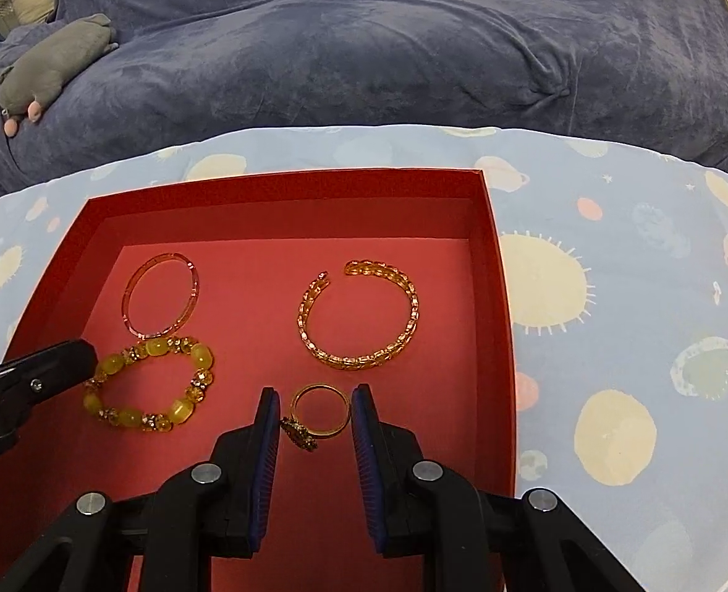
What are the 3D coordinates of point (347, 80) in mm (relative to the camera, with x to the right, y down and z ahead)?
(-20, -380, 599)

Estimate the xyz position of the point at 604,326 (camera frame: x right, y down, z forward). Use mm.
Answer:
(126, 15, 171)

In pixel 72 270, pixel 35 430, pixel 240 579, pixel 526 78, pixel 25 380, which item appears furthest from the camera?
pixel 526 78

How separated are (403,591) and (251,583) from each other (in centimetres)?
6.2

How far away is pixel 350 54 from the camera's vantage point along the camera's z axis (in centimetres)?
57.3

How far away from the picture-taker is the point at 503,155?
9.76 inches

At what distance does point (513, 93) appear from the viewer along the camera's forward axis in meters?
0.59

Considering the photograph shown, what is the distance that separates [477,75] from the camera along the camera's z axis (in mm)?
576

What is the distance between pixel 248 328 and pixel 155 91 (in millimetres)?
707

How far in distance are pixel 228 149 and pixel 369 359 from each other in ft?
0.72

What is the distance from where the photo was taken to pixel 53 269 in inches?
6.78

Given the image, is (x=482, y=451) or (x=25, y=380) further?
(x=482, y=451)

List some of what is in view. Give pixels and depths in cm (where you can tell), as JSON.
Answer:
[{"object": "thin clear bangle", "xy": [162, 295]}, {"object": "small gold ring", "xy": [319, 416]}, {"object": "grey plush toy", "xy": [56, 62], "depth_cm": 62.9}, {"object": "yellow bead bracelet", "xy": [148, 385]}, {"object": "gold chain cuff", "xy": [359, 317]}, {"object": "blue velvet blanket", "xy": [374, 25], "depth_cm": 56.2}]

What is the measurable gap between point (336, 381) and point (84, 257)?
0.593 ft

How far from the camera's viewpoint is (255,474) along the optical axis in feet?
0.25

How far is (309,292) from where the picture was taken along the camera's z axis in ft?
0.63

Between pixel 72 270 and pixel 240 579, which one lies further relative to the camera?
pixel 72 270

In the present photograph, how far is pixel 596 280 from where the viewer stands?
186 millimetres
